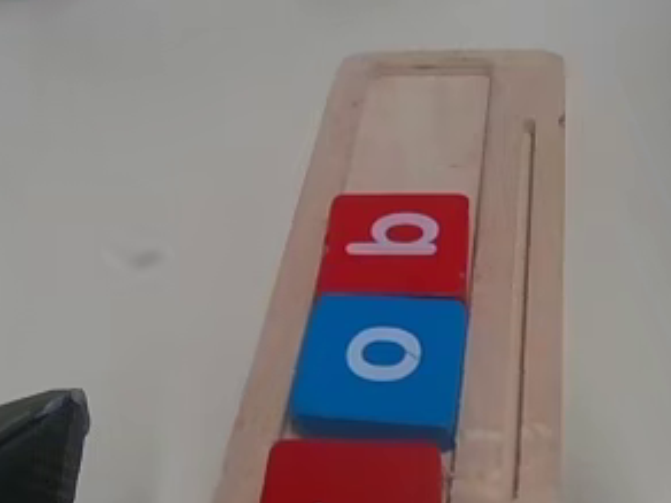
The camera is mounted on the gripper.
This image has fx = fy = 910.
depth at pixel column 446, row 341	6.4 inches
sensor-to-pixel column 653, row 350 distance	6.9 inches
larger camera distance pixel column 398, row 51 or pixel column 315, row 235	Pixel column 398, row 51
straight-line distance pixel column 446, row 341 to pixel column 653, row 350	1.8 inches
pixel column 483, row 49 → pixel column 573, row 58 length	1.0 inches
